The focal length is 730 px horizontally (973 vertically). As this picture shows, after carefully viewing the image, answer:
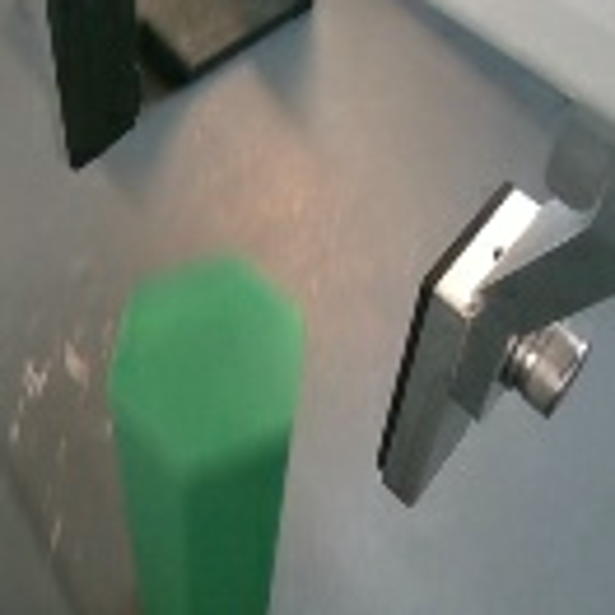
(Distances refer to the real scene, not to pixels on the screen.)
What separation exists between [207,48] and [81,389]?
0.487 feet

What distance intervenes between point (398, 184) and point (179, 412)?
8.12 inches

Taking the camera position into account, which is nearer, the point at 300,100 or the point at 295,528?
the point at 295,528

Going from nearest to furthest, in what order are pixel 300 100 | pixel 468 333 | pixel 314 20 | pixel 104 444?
pixel 468 333 → pixel 104 444 → pixel 300 100 → pixel 314 20

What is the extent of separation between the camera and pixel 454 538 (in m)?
0.242

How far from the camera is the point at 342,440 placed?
0.256m

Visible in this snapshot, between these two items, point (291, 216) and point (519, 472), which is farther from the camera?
point (291, 216)

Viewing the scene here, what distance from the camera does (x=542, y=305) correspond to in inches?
4.08

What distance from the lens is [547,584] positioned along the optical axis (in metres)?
0.238

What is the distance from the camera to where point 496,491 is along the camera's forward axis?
25.3 cm

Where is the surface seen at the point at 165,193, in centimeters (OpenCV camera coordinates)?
(-6.0, -3.6, 30.7)

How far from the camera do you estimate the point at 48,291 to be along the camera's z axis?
0.901 ft

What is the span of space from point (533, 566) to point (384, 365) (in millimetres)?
73

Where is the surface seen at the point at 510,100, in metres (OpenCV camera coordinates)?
(0.092, -0.070, 0.358)

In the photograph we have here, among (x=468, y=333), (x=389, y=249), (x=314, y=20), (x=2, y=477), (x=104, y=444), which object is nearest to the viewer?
(x=468, y=333)

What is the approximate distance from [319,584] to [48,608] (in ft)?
0.275

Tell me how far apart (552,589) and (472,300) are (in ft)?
0.507

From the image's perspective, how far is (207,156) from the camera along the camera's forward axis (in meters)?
0.320

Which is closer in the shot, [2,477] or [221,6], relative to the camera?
[2,477]

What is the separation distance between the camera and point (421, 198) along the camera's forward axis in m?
0.320

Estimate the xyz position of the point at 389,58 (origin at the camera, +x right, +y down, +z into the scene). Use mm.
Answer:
(37, -88, 366)

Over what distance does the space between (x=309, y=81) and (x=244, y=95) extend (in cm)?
3.2

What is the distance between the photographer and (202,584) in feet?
0.518
